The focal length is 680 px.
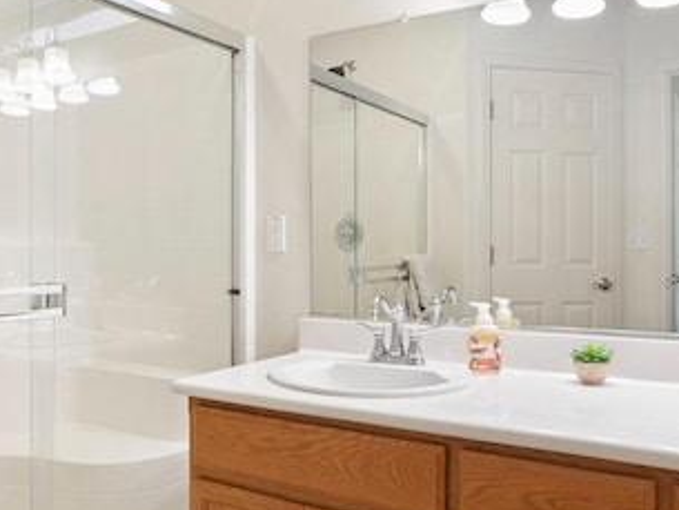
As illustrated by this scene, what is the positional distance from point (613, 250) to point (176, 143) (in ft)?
4.55

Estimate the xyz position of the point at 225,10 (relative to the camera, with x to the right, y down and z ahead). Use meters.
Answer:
(-0.41, -0.88, 2.39)

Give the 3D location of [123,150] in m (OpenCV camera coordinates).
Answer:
(-0.68, -0.33, 2.12)

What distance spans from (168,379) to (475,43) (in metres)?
1.45

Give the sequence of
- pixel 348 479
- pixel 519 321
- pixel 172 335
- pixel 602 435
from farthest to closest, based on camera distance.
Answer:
pixel 172 335 > pixel 519 321 > pixel 348 479 > pixel 602 435

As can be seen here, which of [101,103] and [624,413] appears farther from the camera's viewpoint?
[101,103]

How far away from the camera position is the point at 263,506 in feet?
5.12

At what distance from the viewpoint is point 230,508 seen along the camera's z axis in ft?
5.31

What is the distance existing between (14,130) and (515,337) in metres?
1.55

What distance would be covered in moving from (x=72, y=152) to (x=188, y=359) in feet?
2.54

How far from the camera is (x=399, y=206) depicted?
2.08m

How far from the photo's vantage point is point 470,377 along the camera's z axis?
174cm

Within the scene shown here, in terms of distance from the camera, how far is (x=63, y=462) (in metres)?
1.99

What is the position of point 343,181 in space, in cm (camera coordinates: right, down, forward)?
(1, -24, 220)

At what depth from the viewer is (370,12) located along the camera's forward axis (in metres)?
2.09

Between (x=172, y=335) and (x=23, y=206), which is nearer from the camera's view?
(x=23, y=206)

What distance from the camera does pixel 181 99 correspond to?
2.23 meters

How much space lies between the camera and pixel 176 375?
7.50 feet

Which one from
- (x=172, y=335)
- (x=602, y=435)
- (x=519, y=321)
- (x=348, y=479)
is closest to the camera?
(x=602, y=435)

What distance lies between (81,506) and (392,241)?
3.94ft

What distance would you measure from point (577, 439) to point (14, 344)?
161 cm

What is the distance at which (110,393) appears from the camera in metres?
2.16

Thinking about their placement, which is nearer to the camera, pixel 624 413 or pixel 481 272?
pixel 624 413
